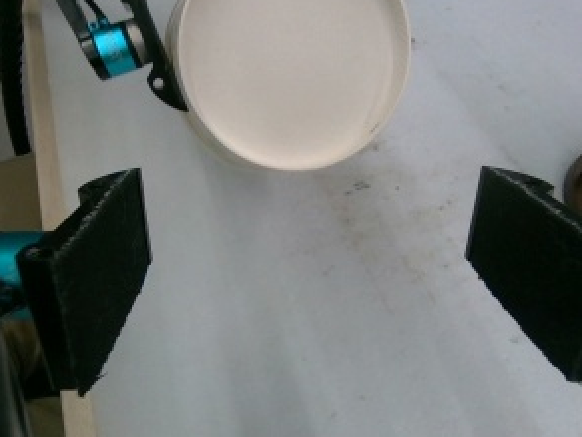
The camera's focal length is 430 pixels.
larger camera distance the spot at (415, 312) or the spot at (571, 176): The spot at (571, 176)
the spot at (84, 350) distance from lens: 7.5 centimetres
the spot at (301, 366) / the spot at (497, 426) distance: 8.7 centimetres
